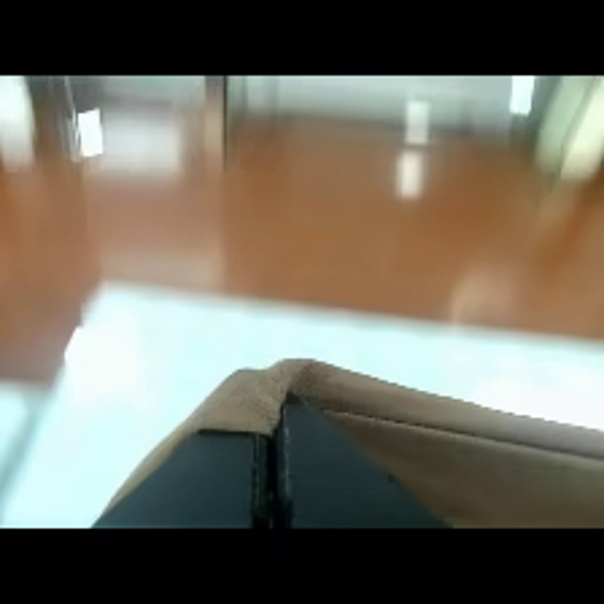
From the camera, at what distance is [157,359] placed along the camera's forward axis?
0.838m

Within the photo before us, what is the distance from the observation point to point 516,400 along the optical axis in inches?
32.64

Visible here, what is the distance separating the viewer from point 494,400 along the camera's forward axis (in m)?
0.826

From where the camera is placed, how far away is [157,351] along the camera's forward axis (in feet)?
2.783

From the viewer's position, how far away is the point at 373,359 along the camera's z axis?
861mm
